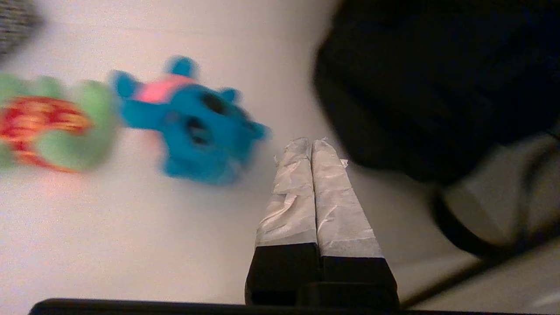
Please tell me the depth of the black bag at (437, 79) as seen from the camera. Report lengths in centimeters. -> About 33.7 cm
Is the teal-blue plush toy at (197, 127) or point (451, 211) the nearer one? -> The teal-blue plush toy at (197, 127)
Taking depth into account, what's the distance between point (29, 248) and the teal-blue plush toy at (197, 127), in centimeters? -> About 18.0 cm
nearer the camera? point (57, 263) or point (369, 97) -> Point (57, 263)
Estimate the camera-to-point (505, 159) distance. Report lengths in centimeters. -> About 34.7 cm
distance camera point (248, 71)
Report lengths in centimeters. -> About 50.2 cm
